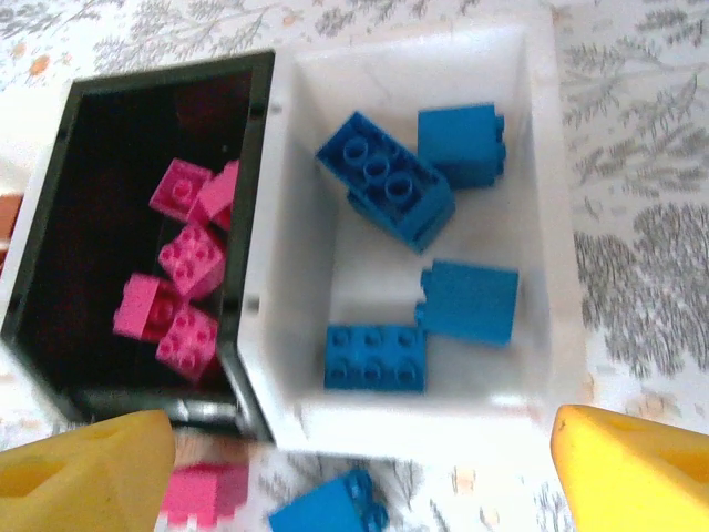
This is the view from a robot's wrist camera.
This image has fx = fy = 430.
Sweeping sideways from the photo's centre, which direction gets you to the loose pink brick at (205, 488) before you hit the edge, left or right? left
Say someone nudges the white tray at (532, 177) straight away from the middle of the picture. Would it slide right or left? right
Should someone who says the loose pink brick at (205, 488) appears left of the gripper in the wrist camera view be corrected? no
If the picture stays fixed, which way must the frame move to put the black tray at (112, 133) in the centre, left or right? left
